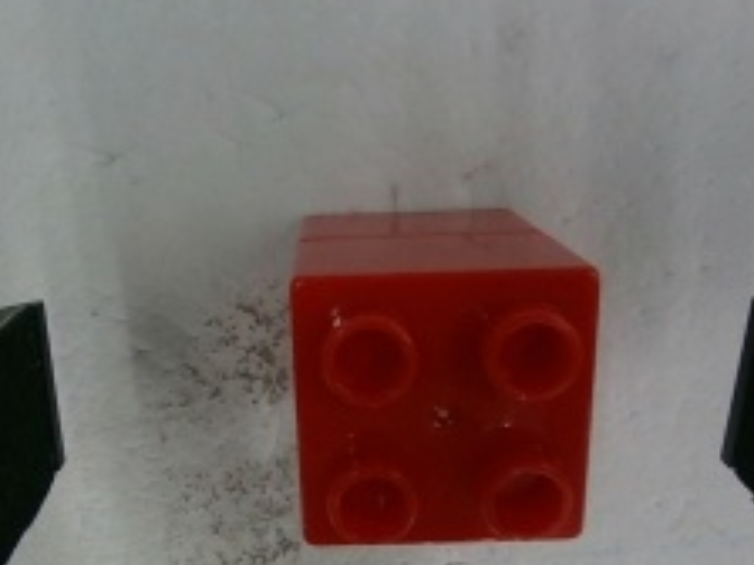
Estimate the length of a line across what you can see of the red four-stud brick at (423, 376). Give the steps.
Real size ≈ 3.0 cm
Edge pixels: (294, 376), (590, 376)
Size in the image = 590 − 294 = 296 px
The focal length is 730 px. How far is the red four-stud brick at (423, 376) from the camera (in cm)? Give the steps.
Distance = focal length × real size ÷ size in the image = 730 × 3.0 ÷ 296 = 7.4 cm
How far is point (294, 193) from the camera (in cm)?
11.0
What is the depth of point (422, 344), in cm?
7.4
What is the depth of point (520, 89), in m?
0.105
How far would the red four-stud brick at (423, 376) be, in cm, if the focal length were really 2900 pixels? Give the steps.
Distance = focal length × real size ÷ size in the image = 2900 × 3.0 ÷ 296 = 29.4 cm
